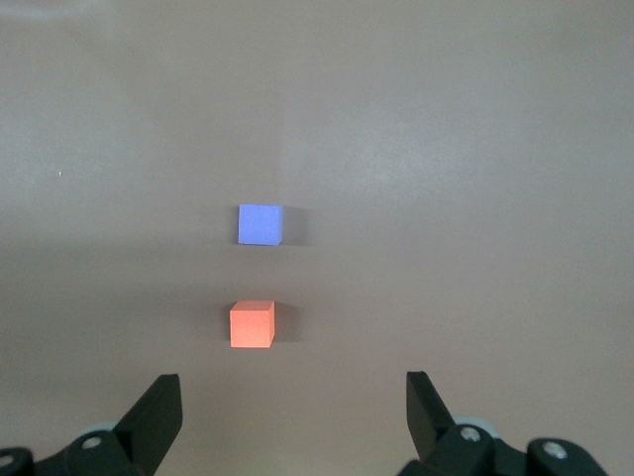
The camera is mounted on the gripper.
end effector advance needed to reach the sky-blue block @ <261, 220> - 0.424 m
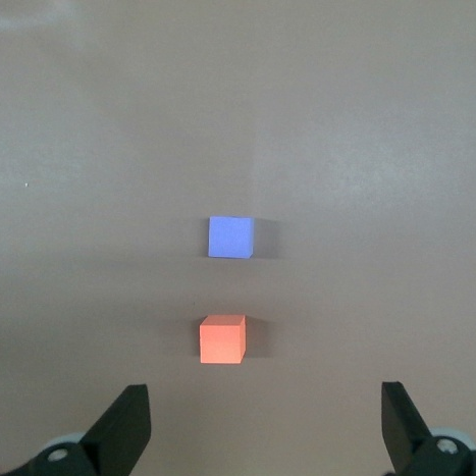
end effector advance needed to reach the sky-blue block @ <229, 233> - 0.426 m
